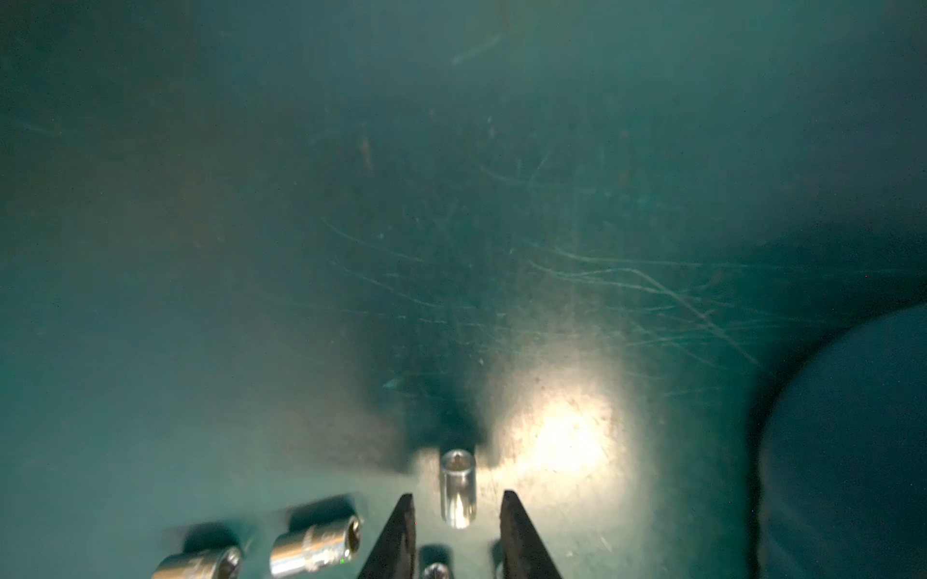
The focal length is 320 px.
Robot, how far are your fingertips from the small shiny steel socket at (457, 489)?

0.006 m.

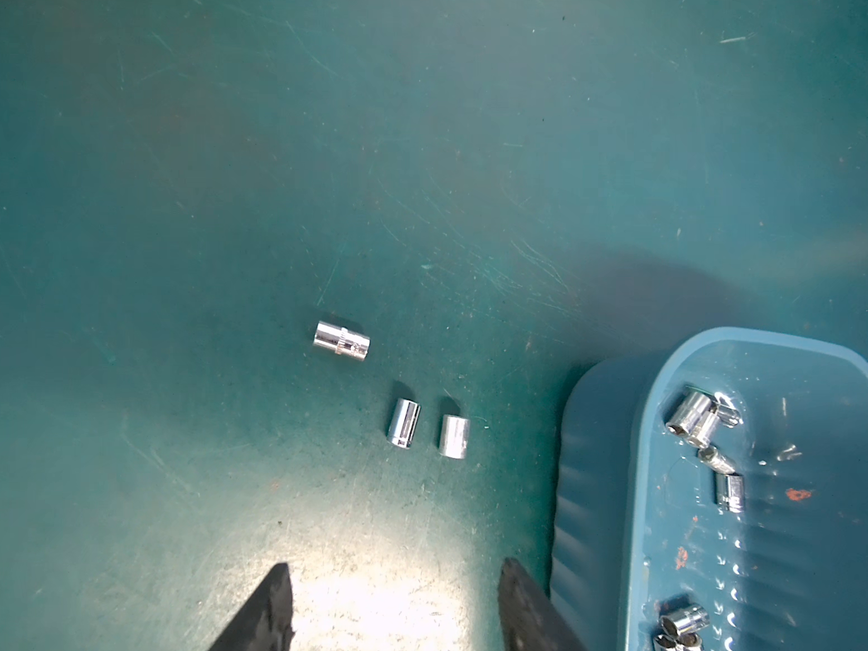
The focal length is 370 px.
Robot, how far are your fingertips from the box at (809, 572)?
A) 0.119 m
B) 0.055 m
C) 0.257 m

C)

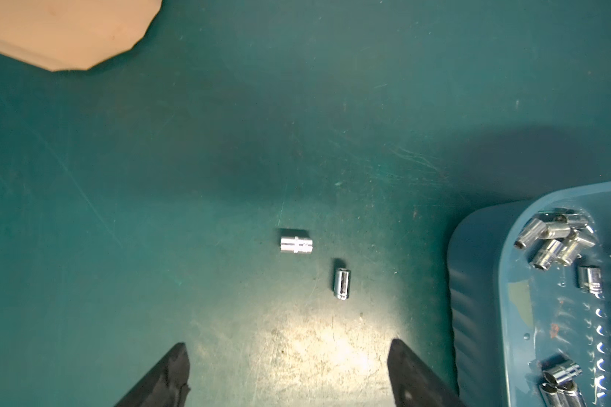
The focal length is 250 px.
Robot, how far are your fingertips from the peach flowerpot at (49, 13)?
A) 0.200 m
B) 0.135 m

A)

